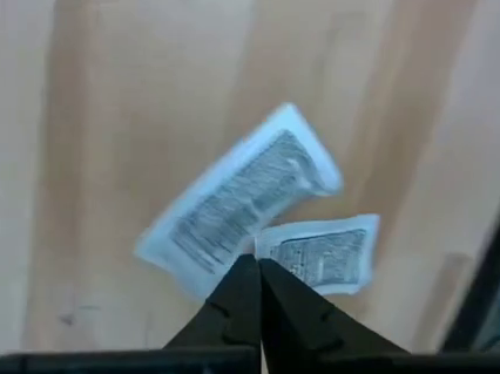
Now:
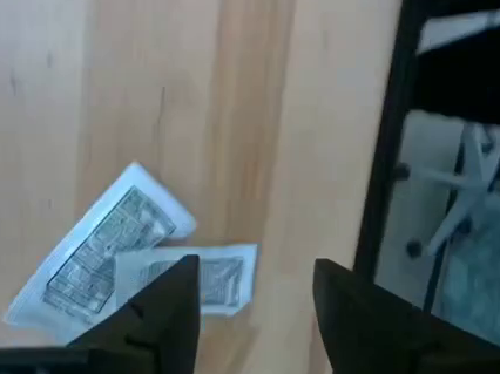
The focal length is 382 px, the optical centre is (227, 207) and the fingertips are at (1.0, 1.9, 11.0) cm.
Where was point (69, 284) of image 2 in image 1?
[200, 227]
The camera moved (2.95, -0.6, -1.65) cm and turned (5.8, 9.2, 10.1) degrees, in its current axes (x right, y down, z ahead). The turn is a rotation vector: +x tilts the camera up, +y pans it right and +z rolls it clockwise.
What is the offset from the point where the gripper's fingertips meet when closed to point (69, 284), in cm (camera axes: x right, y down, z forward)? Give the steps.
Match in image 1: (200, 227)
Lens distortion: small
Without the rotation = (200, 227) rotated by (-5.8, -9.2, -10.1) degrees = (144, 277)
Disparity in x = 144 - 69 = 75 px
Pixels from centre = 144 - 227 = -83 px
Depth = (focal length * move right - pixels from centre * move ahead) / disparity = (382 * 2.95 - (-83) * (-1.65)) / 75 = (1126.9 - 136.95) / 75 = 989.95 / 75 = 13.2 cm
Right of the camera = (x - centre x) * depth / focal length = (69 - 227) * 13.2 / 382 = -5.5 cm
Down from the camera = (y - centre y) * depth / focal length = (284 - 207) * 13.2 / 382 = 2.7 cm
From the fingertips = (right, down, depth) - fingertips = (-5.5, 2.7, 13.2) - (1.0, 1.9, 11.0) = (-6.5, 0.8, 2.2) cm
Is that point where the fingertips would close? no
